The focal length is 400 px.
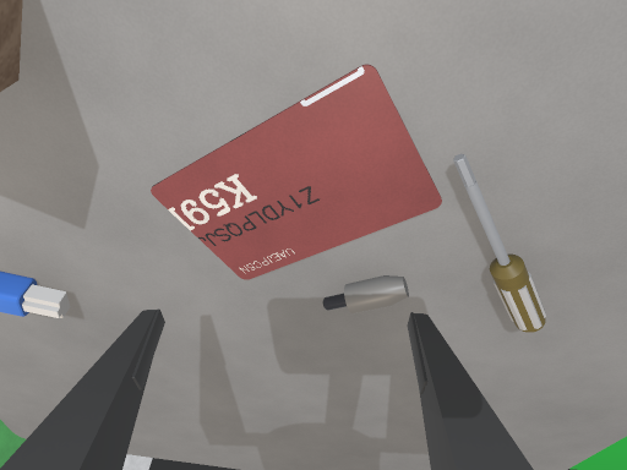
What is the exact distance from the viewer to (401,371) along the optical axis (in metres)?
0.209

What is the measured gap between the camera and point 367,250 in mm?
151

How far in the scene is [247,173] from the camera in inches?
5.14

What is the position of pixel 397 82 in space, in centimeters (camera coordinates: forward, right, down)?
(10.8, 2.3, -4.1)

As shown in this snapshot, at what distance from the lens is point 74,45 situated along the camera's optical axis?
0.108 meters

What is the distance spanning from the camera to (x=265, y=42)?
10.3 centimetres

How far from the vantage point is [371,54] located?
0.103 metres

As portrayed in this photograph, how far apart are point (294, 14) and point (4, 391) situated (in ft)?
1.007

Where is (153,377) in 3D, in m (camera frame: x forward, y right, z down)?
(0.237, -0.094, 0.084)

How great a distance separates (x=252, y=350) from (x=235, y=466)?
18.9 cm

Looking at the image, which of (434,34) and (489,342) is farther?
(489,342)

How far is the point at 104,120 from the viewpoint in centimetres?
12.3

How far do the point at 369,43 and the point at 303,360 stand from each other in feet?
0.519

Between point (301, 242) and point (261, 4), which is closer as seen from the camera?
point (261, 4)

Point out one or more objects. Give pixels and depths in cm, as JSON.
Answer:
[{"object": "screwdriver", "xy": [505, 266], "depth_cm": 13.9}, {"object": "card", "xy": [304, 179], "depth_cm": 13.0}, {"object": "plug", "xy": [369, 294], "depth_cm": 15.3}]

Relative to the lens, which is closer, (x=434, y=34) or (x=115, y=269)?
(x=434, y=34)

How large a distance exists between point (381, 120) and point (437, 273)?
0.230 feet

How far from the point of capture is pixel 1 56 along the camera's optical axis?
0.102m
